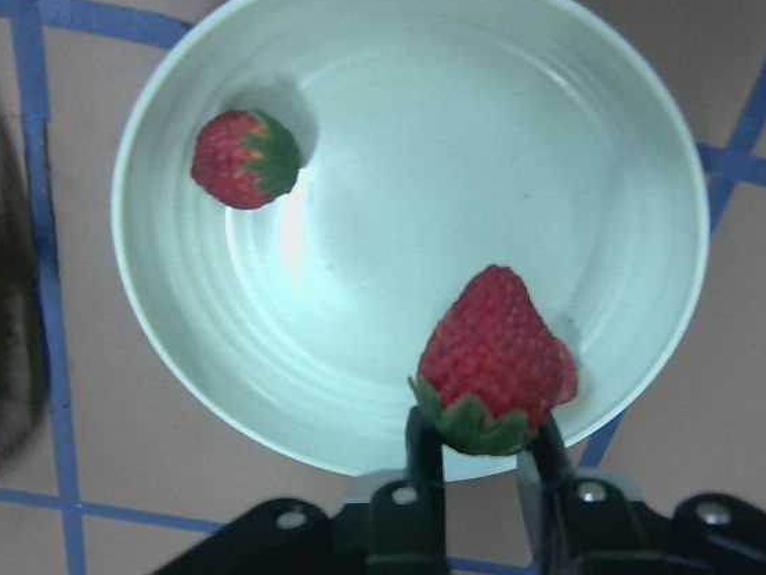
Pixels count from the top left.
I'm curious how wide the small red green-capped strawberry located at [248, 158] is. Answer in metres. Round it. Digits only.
0.03
